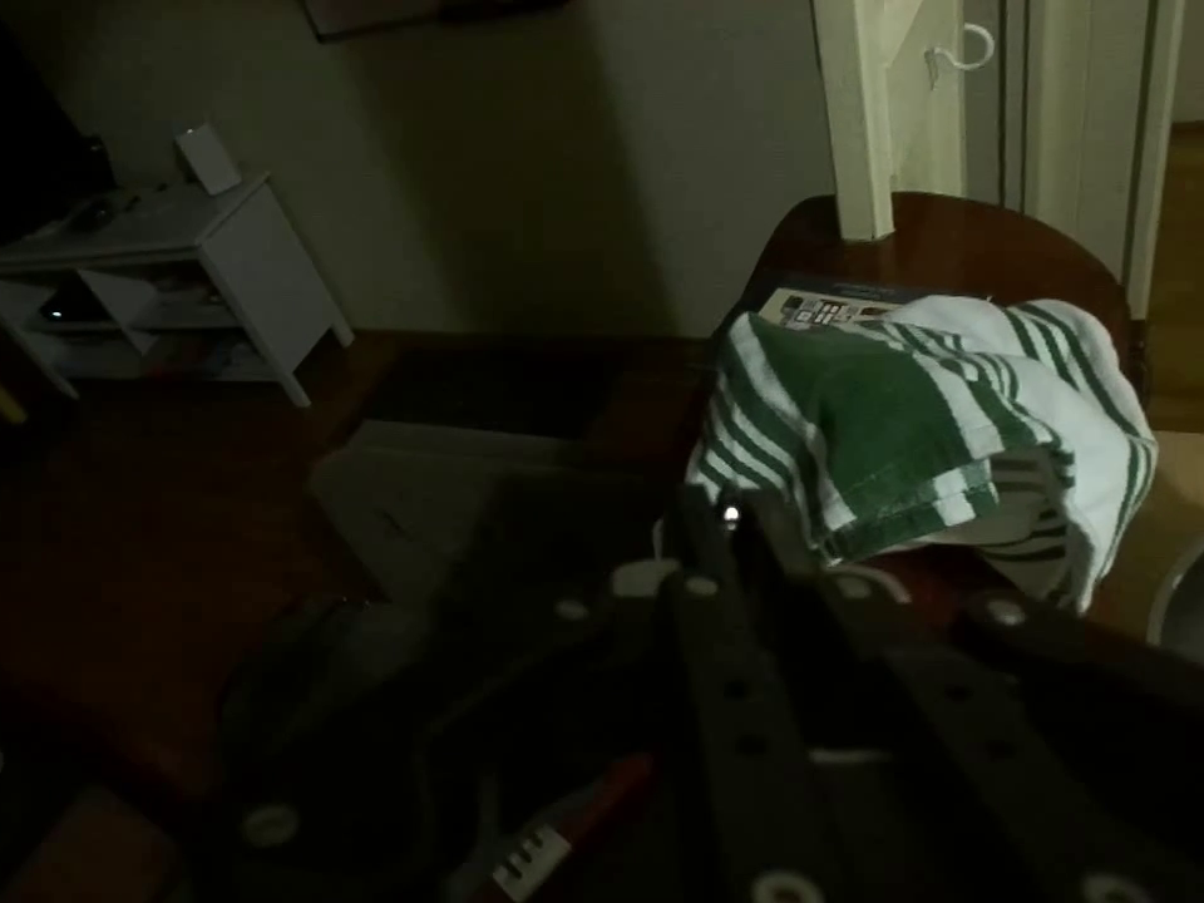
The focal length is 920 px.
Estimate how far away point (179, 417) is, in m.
2.998
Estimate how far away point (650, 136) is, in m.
2.094
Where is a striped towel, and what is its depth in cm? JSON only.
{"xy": [936, 422], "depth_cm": 37.4}
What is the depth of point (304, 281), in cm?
287.3
